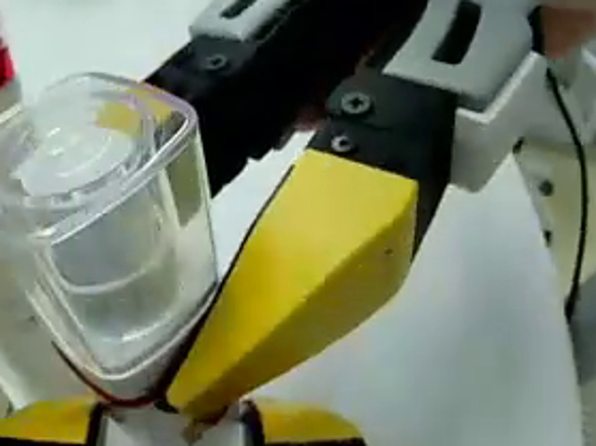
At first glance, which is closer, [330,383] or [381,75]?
[381,75]

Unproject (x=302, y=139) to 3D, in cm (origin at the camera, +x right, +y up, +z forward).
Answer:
(0.4, 5.6, 30.5)

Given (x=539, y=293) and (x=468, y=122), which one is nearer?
(x=468, y=122)

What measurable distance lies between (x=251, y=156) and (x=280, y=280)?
0.175ft

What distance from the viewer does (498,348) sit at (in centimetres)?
18.9

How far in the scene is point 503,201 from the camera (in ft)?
0.90

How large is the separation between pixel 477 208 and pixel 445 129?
0.683 ft

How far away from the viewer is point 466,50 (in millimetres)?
87

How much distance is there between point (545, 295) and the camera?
0.21 metres

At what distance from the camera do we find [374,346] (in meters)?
0.19

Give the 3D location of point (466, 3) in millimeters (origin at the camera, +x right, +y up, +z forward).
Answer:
(42, 47, 90)

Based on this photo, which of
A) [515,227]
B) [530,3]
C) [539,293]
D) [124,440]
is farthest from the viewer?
[515,227]

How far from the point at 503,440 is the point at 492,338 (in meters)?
0.05

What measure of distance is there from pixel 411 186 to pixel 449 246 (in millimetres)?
184

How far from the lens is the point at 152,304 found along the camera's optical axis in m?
0.06

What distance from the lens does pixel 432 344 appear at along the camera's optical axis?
7.44 inches

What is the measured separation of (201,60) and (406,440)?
0.15 metres

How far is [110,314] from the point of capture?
0.06 meters

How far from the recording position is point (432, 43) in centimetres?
8.5

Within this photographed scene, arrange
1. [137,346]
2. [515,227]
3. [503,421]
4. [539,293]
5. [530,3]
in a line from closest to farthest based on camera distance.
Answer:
[137,346]
[530,3]
[503,421]
[539,293]
[515,227]

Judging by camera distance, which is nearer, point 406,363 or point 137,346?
point 137,346

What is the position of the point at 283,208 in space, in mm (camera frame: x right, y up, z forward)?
(-2, 2, 71)

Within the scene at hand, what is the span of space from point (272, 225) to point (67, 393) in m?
0.12
